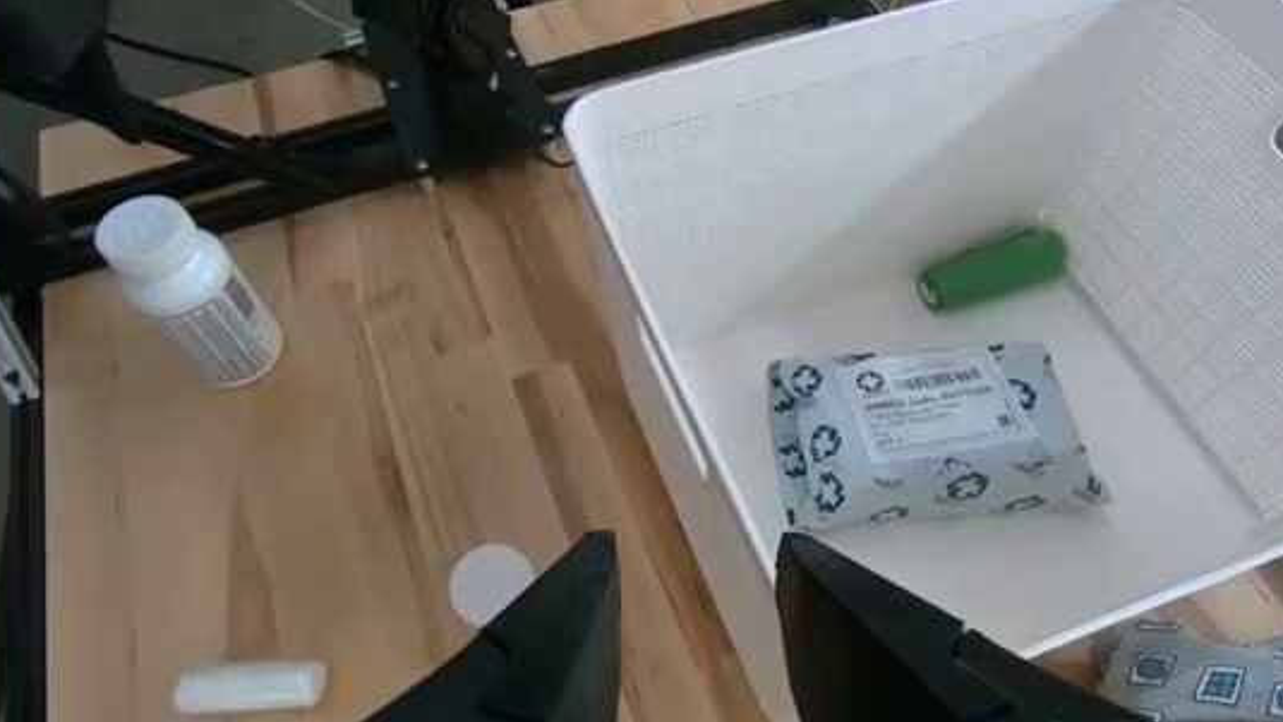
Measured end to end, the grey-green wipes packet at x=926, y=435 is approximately 18 centimetres.
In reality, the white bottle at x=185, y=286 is 6 centimetres wide.
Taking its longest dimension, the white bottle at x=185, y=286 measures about 14 centimetres.
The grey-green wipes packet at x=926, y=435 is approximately 11 centimetres in width.
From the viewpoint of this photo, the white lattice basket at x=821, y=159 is 44 centimetres away.
